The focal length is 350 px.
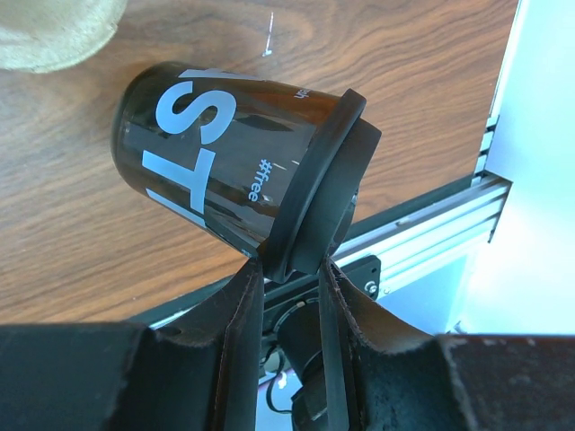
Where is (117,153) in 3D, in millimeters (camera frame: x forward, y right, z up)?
(161, -81, 31)

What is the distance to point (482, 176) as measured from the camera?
1.429ft

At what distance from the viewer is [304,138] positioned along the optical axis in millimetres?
119

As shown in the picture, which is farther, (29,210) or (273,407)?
(273,407)

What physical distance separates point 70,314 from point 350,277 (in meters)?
0.25

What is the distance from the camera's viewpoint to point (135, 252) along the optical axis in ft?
0.81

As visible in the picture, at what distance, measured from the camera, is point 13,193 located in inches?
7.52

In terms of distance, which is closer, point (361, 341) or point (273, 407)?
point (361, 341)

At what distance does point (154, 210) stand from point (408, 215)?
258 millimetres

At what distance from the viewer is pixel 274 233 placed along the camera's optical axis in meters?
0.12

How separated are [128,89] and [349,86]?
0.15 metres

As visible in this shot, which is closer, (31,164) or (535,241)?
(31,164)

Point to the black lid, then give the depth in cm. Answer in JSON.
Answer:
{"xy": [319, 189], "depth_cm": 11.7}

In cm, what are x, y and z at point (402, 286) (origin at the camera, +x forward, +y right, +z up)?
(43.3, 13.2, -8.1)

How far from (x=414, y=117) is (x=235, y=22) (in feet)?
0.57

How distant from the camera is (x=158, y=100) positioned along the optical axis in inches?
5.87

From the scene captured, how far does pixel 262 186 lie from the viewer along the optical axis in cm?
12.3

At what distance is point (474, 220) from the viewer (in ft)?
1.44
